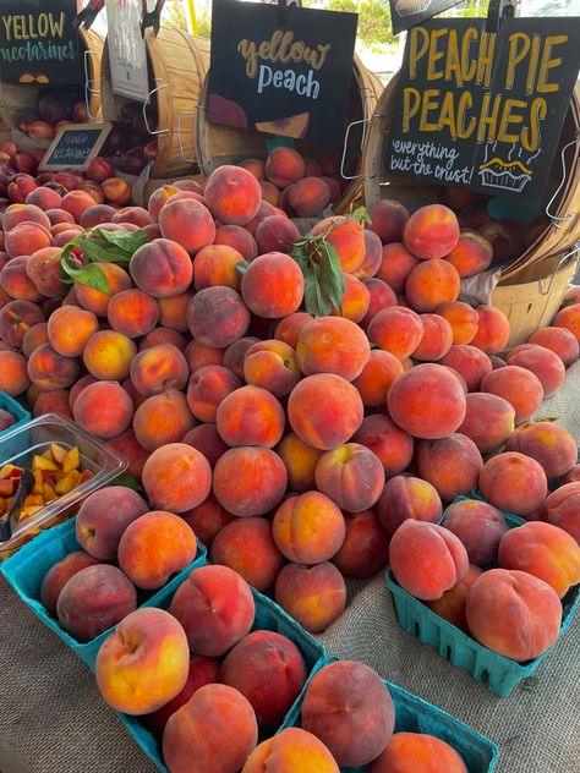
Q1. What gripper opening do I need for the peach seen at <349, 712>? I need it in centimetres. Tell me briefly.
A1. In reality, the peach seen at <349, 712> is 7 cm wide.

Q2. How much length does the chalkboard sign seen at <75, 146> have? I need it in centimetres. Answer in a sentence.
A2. At its longest, the chalkboard sign seen at <75, 146> measures roughly 14 cm.

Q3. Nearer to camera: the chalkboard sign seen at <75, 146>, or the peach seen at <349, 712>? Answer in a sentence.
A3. Comparing the chalkboard sign seen at <75, 146> with the peach seen at <349, 712>, the nearer to the camera is the peach.

